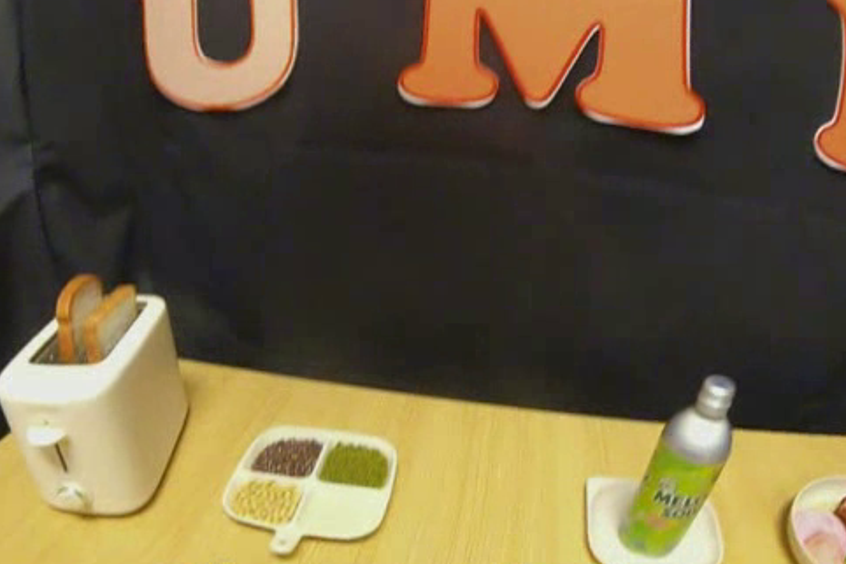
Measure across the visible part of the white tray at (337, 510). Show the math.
Physical span ~ 16.6 cm
Opposite edges: (226, 483), (389, 501)
Span in the image = sqrt((389 - 226)**2 + (501 - 483)**2) = 164 px
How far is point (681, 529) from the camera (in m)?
0.426
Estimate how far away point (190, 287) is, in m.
0.917
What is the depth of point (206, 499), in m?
0.553
